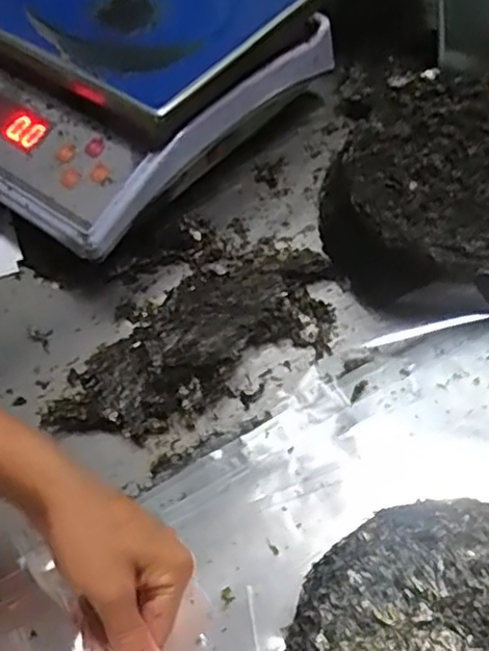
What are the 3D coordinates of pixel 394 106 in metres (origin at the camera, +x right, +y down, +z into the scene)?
(0.126, -0.175, 0.606)

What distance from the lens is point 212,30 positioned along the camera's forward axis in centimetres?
57.6

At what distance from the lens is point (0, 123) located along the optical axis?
0.613 metres

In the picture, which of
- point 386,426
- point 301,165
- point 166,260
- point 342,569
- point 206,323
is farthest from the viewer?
point 301,165

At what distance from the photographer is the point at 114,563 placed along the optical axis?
1.079 feet

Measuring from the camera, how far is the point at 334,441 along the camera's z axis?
46.6cm

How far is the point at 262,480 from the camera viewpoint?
0.449 meters

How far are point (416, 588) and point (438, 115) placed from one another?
39.2cm

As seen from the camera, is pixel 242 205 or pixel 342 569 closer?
pixel 342 569

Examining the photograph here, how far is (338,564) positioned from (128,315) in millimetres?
279

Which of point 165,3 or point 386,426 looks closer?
point 386,426

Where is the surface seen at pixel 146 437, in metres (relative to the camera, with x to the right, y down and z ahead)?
(-0.073, 0.084, 0.487)

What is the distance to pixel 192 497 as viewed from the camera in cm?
44.8

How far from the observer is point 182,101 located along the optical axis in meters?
0.548

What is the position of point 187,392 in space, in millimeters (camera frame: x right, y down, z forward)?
(-42, 52, 496)

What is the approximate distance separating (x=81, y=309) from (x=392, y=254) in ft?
0.834

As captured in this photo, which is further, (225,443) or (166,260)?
(166,260)

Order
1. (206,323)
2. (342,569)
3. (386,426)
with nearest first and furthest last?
1. (342,569)
2. (386,426)
3. (206,323)

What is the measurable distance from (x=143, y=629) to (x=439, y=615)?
168 millimetres

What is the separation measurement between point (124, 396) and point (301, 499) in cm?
15.4

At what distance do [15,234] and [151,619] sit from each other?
1.281ft

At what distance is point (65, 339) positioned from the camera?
554 millimetres

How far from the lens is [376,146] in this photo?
0.574 meters
